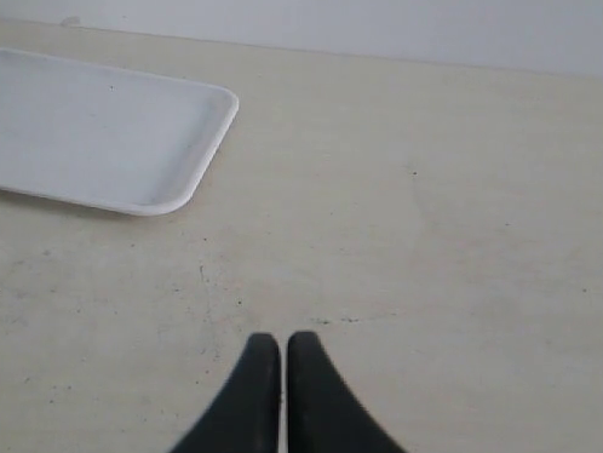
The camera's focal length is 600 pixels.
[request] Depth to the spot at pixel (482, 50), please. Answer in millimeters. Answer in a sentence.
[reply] It's about 648 millimeters away.
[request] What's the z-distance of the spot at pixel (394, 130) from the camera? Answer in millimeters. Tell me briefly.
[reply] 539 millimeters, roughly.
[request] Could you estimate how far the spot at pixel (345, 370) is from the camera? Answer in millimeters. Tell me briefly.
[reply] 319 millimeters or so.
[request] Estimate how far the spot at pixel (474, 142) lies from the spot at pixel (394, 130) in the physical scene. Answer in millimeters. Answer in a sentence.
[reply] I get 72 millimeters.
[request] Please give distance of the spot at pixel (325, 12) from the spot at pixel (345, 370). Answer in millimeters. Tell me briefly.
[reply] approx 427 millimeters
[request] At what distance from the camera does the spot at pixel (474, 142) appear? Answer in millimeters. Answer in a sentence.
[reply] I'd say 538 millimeters.
